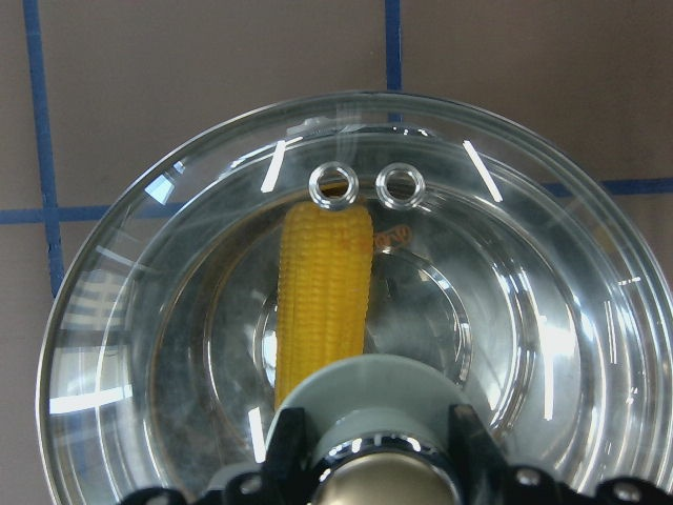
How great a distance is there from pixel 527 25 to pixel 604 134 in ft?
0.292

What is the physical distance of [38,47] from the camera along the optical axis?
323 mm

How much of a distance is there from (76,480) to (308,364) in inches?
4.34

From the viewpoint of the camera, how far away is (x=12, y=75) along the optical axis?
1.068 feet

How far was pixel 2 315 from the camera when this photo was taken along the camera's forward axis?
13.56 inches

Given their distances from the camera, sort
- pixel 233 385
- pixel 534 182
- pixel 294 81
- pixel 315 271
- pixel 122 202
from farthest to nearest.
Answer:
pixel 294 81 → pixel 233 385 → pixel 315 271 → pixel 534 182 → pixel 122 202

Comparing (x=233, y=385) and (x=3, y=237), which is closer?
(x=233, y=385)

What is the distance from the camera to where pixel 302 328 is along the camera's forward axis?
0.249 m

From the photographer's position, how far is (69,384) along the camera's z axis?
0.189m

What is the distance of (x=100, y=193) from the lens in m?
0.334

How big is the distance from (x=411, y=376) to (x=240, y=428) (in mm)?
146

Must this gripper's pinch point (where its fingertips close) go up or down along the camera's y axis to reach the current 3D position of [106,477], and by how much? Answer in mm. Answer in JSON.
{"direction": "down", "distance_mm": 34}

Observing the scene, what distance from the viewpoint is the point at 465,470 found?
139 millimetres

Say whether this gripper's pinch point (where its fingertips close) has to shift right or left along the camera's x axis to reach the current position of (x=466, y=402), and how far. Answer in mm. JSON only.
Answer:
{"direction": "right", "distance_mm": 28}

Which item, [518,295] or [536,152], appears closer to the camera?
[536,152]

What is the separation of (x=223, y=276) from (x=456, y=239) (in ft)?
0.407

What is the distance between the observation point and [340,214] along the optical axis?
0.239 metres

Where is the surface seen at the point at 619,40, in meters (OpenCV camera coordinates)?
(0.184, -0.139, 0.320)

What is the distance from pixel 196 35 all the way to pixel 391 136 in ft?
0.622

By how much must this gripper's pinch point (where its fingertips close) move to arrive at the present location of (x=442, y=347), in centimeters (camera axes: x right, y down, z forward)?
(4.9, -0.1, 13.3)

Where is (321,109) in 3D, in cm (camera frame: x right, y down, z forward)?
(-0.9, -5.5, 19.2)

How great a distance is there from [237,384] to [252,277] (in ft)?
0.203

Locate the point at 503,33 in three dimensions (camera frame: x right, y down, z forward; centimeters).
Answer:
(10.6, -14.3, 32.0)

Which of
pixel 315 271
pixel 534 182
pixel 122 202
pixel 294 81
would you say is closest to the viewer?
pixel 122 202

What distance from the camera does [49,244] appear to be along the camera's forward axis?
338 mm

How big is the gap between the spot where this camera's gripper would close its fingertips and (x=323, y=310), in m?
0.092

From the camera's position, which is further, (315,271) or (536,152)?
(315,271)
